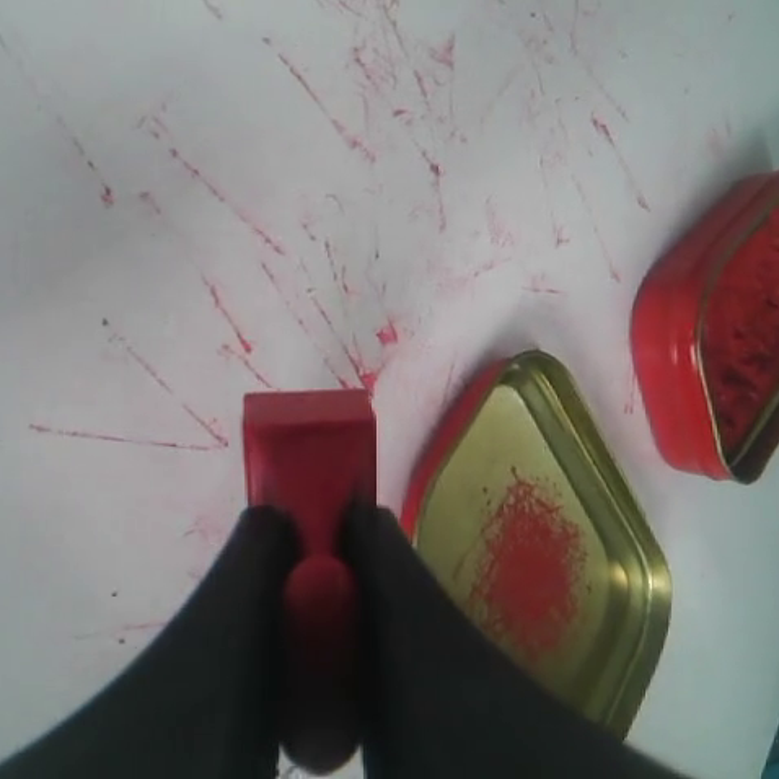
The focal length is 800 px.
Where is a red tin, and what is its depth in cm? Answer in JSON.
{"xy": [688, 375], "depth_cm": 26.3}
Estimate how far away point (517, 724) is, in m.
0.066
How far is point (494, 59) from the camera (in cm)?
22.4
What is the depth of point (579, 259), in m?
0.255
